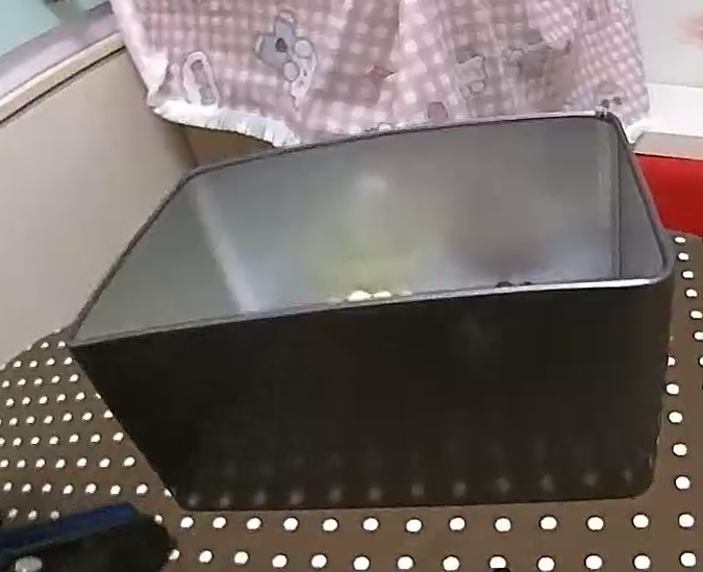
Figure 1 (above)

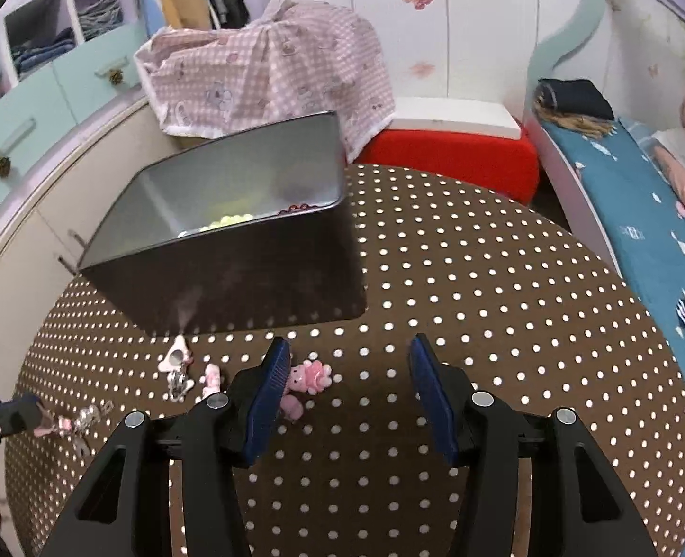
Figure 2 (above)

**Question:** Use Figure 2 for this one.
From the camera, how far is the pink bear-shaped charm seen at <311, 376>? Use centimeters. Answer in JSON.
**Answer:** {"answer_cm": 12.4}

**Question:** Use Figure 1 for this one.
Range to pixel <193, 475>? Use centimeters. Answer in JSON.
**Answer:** {"answer_cm": 17.2}

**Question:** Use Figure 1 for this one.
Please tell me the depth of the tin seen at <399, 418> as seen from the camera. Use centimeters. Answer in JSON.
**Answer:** {"answer_cm": 14.5}

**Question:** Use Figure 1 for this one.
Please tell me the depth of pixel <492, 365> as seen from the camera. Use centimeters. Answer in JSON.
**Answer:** {"answer_cm": 13.1}

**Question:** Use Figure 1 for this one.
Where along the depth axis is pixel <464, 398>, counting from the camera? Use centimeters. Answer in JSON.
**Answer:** {"answer_cm": 13.8}

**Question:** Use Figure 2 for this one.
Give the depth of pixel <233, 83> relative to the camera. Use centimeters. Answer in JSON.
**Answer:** {"answer_cm": 54.2}

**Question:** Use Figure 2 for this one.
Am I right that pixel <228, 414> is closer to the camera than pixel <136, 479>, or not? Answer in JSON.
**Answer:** {"answer": false}

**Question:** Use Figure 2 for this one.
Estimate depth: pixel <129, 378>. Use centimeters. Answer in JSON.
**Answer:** {"answer_cm": 14.0}

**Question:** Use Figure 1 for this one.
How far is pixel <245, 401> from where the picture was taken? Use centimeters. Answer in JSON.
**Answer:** {"answer_cm": 15.0}

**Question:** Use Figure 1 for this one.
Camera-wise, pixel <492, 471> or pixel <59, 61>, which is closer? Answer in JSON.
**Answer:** {"answer": "pixel <492, 471>"}

